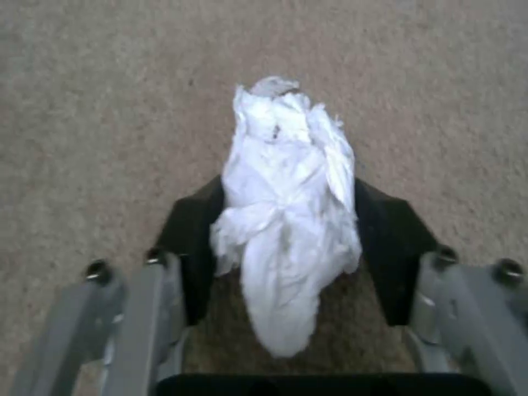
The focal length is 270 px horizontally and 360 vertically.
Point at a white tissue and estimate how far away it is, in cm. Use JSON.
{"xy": [285, 226], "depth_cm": 10.3}
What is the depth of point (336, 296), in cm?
12.0
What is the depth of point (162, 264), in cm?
7.7
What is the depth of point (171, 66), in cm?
16.4
